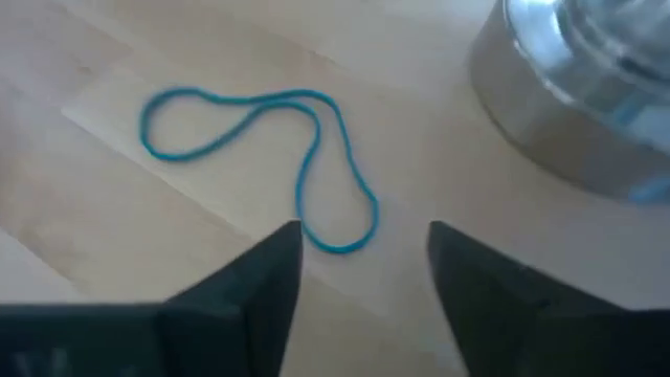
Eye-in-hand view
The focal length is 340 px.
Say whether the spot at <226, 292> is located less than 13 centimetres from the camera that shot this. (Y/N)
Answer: Y
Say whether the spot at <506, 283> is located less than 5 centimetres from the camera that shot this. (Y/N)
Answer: N
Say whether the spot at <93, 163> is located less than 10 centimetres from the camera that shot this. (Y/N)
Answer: N
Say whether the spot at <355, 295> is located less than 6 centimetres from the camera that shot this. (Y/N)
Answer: N
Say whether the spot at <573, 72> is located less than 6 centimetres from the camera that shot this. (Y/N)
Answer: N
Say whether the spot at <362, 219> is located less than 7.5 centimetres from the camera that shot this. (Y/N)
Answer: N
